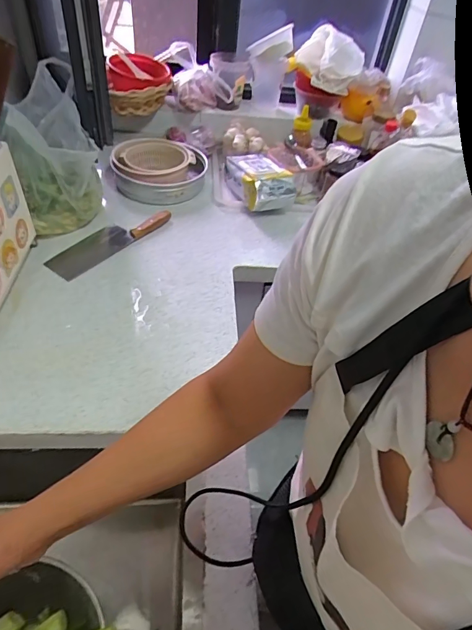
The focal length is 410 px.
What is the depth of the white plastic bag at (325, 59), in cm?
123.7
